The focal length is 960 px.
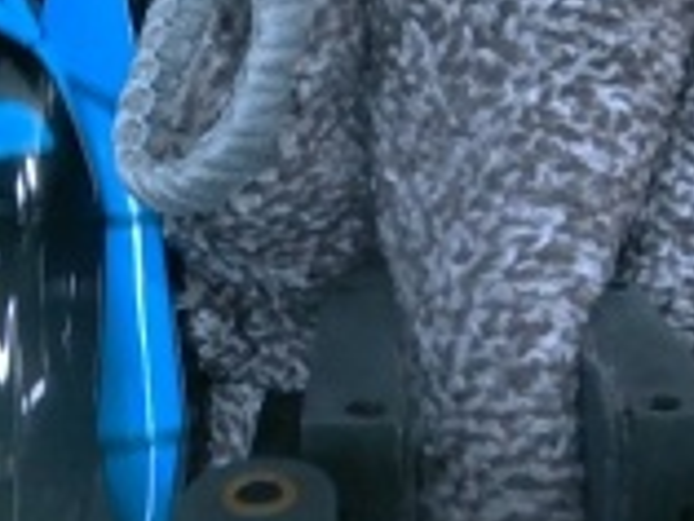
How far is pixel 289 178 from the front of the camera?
3.24 inches

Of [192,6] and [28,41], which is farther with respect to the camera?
[28,41]

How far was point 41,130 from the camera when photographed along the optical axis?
4.42 inches

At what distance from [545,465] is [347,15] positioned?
3.9cm

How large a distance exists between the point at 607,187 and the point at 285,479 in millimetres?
34

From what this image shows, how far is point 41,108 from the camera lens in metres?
0.114

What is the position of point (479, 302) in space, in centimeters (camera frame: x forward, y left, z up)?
(7.3, -1.0, -0.3)

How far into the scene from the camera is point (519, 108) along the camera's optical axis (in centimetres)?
7.4

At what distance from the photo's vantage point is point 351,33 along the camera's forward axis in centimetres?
7.9

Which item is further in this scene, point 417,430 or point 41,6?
point 41,6

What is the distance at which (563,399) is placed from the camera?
0.072m

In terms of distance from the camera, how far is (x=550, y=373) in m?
0.072

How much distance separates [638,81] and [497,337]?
0.079 feet

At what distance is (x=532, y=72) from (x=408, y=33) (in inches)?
0.42

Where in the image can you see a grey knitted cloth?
[541,130]

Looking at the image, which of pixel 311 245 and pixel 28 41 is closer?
pixel 311 245

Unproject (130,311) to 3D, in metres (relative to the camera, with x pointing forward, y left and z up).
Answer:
(0.096, 0.021, -0.005)

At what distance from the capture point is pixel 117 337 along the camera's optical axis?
95 mm
